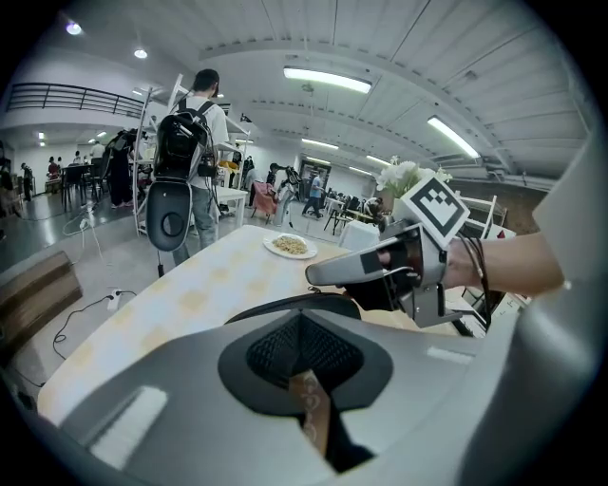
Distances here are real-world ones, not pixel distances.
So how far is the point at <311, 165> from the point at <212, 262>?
around 508.9 cm
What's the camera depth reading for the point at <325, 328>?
around 7.6 cm
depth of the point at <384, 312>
around 22.4 cm
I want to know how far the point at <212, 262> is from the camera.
around 25.0 cm
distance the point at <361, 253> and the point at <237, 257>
around 24.8 cm
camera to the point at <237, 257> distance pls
around 28.7 cm
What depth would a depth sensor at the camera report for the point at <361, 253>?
around 13.5 cm
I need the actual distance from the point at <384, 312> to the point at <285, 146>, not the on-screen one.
around 540.9 cm
